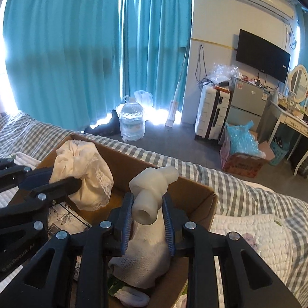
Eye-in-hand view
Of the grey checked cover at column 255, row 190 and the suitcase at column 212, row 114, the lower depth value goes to the grey checked cover.
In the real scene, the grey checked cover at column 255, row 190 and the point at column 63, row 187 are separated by 1.3ft, point to point.
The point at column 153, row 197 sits 0.3ft from the camera.
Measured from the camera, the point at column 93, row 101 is 4.8ft away.
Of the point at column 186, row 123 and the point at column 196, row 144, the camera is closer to the point at column 196, row 144.
